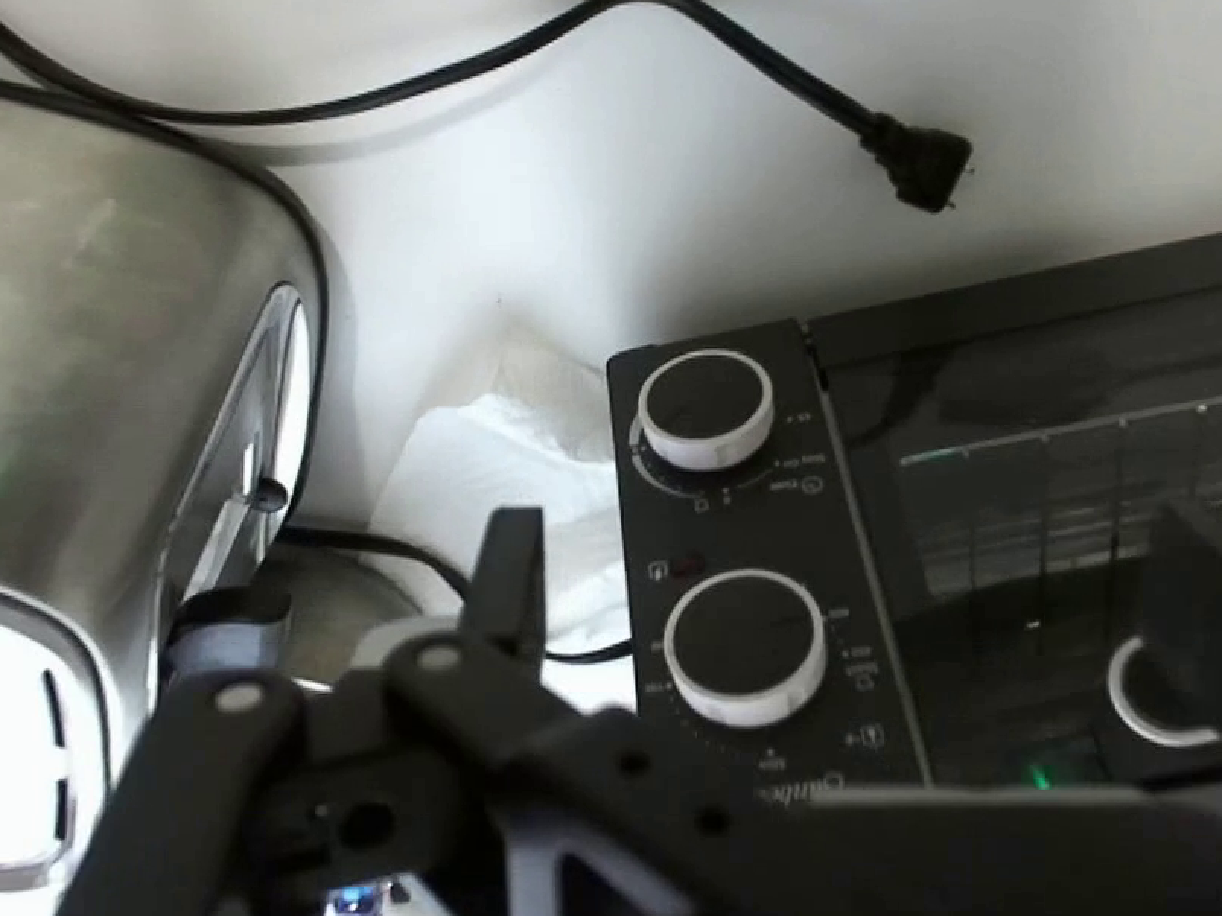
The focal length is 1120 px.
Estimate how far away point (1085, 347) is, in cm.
36.3
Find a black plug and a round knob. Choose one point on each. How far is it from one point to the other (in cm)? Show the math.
Black plug: at (918, 151), depth ≈ 35.0 cm
Round knob: at (743, 627), depth ≈ 29.9 cm
Gap in the image plane ≈ 15.2 cm
Depth gap = 35.0 − 29.9 = 5.1 cm
Total distance = √(gap in the image plane² + depth gap²) = √(15.2² + 5.1²) = 16.0 cm
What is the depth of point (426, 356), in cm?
42.4
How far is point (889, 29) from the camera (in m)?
0.352
